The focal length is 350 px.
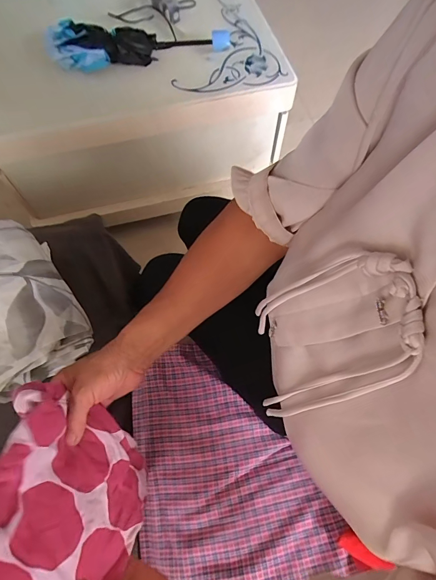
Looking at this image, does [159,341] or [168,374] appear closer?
[159,341]

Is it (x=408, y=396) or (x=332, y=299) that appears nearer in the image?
(x=408, y=396)

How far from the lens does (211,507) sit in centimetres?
45.2

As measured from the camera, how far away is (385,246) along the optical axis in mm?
205

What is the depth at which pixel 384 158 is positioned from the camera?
0.219 metres

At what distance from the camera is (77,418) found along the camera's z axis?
36.8 centimetres

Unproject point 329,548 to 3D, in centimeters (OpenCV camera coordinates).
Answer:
(13.7, 31.7, 42.6)

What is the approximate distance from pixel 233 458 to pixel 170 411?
109 millimetres

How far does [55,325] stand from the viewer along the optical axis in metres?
0.469

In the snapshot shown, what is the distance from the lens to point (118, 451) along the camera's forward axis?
0.398 metres

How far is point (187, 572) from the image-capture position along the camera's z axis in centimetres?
42.5

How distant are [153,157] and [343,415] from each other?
0.750 meters

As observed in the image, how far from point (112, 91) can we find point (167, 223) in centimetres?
38.1

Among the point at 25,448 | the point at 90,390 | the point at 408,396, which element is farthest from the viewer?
the point at 90,390

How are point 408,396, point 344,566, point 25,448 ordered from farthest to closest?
point 344,566 > point 25,448 > point 408,396

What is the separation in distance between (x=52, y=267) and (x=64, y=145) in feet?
1.175

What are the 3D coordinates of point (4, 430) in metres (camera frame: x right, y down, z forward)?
(-0.292, 0.192, 0.476)

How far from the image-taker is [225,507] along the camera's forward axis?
451mm

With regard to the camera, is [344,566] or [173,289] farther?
[344,566]

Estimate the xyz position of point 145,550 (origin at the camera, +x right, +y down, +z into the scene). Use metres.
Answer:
(-0.095, 0.343, 0.457)

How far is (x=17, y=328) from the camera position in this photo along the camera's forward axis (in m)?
0.448

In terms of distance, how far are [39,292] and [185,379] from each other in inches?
9.49

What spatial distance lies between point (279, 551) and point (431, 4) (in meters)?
0.532
